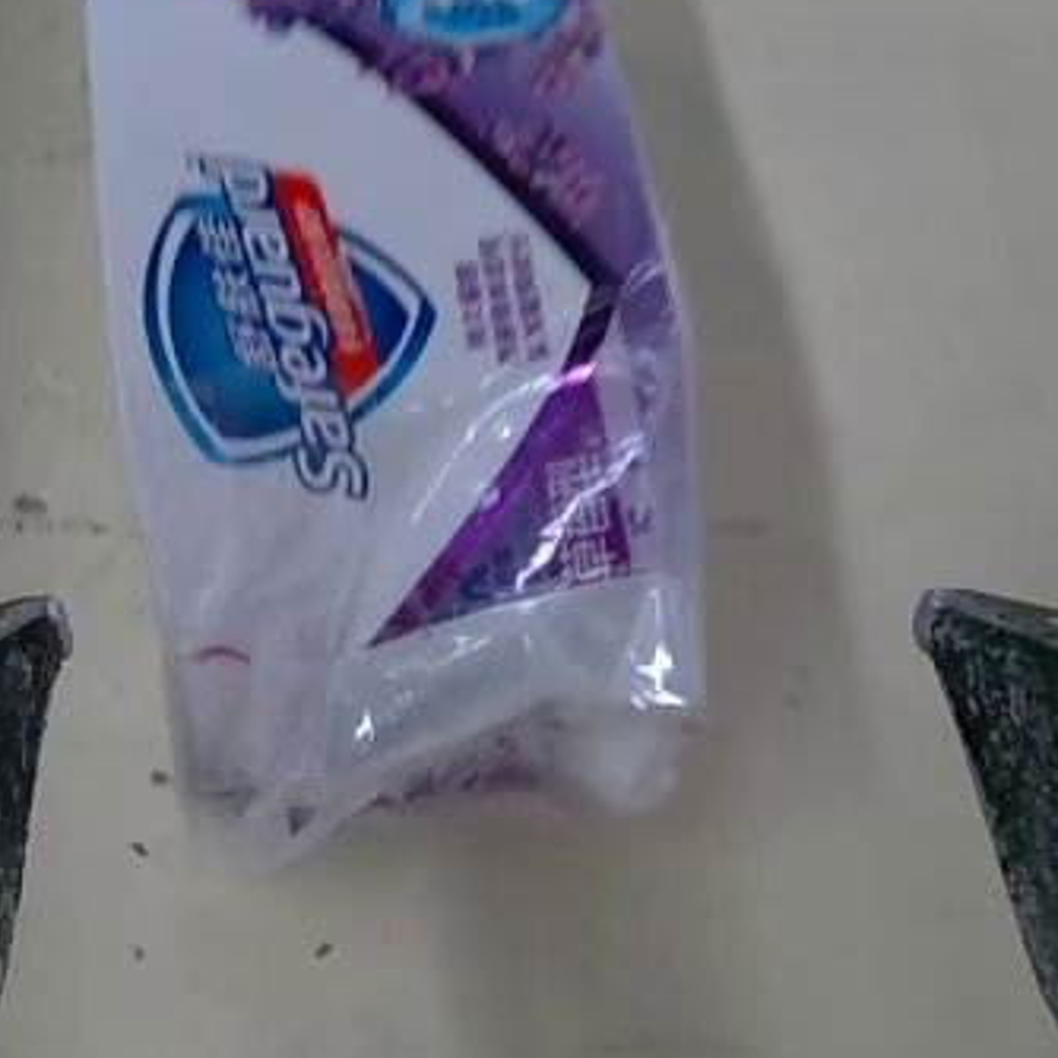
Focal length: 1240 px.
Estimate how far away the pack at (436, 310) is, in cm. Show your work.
Actual span ~ 5.9 cm
Edges: (115, 342), (669, 287)
Span in the image = sqrt((669 - 115)**2 + (342 - 287)**2) = 557 px
Depth = focal length * actual span / span in the image = 1240 * 5.9 / 557 = 13.1 cm
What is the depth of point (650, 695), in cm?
12.5
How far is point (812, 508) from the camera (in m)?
0.162
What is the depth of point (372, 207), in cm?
13.4
